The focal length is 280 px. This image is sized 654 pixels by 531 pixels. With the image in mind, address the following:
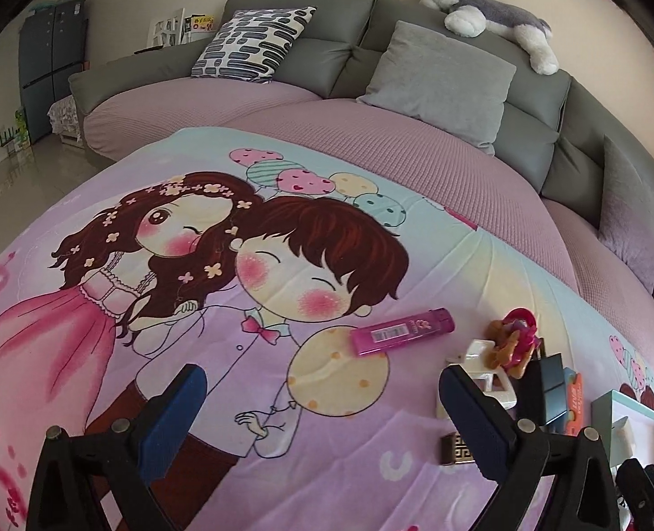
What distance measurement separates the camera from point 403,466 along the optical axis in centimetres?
12.4

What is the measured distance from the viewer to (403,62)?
1.994 ft

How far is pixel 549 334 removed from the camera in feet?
0.70

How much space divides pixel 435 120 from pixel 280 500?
0.80m

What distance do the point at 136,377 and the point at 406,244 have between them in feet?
0.80

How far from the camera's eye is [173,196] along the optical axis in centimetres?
23.6

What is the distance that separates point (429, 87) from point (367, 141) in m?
0.36

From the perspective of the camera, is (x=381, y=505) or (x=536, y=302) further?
(x=536, y=302)

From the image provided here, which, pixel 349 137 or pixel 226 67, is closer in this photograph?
pixel 349 137

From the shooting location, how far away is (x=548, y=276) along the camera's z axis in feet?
0.95

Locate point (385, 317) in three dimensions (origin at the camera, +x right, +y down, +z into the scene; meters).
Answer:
(0.042, 0.037, 0.193)

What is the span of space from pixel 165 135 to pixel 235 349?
606mm

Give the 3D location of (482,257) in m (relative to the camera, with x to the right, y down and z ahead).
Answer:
(0.171, -0.012, 0.270)

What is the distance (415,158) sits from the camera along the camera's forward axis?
1.453 ft

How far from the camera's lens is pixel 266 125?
0.46 m

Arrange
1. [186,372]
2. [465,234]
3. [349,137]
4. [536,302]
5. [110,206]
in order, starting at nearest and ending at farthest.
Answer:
1. [186,372]
2. [110,206]
3. [536,302]
4. [465,234]
5. [349,137]

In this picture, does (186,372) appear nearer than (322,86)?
Yes

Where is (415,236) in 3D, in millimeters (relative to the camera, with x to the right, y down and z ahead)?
(88, -30, 265)

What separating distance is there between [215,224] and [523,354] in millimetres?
256

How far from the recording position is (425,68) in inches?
23.29

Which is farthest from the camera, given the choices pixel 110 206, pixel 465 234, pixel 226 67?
pixel 226 67

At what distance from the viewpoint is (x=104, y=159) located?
655 millimetres

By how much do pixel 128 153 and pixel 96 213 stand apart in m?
0.57
